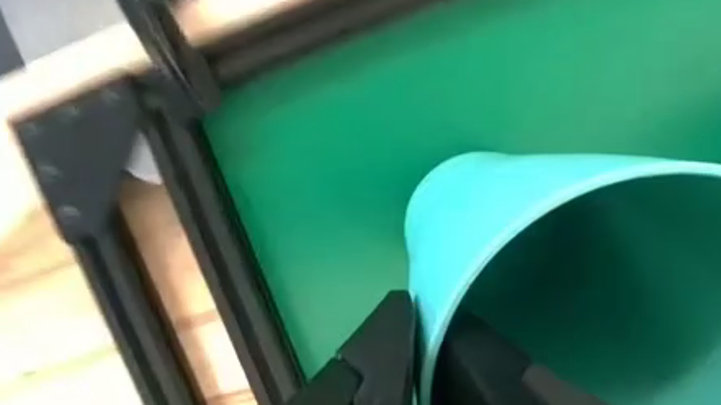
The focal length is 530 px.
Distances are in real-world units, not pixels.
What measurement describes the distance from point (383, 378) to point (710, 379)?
8.8cm

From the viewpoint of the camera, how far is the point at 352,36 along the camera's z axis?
0.863 ft

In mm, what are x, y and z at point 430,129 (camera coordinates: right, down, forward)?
(35, -36, 262)

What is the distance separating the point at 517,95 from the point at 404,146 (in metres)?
0.059

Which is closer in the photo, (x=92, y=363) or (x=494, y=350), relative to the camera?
(x=494, y=350)

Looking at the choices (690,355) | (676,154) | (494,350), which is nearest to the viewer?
(494,350)

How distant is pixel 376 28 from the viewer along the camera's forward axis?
262 mm

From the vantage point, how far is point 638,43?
0.814ft

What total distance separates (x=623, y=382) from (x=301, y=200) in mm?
178

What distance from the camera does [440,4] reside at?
10.15 inches

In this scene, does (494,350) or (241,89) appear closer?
(494,350)

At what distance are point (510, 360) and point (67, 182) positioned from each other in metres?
0.253

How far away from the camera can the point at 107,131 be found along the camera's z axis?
0.848ft

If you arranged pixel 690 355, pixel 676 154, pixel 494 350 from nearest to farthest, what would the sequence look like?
pixel 494 350
pixel 690 355
pixel 676 154

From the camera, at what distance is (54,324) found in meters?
0.289

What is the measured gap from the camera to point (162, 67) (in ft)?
0.796

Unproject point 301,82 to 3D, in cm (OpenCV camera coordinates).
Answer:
(-2.9, -6.0, 26.8)

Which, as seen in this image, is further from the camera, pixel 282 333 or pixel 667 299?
pixel 282 333

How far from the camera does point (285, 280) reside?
275 mm

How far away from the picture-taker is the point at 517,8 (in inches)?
9.98

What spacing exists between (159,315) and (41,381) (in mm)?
86

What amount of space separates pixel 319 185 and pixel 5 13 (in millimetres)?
1198

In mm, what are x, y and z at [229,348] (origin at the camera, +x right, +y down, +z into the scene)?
(-69, 77, 276)
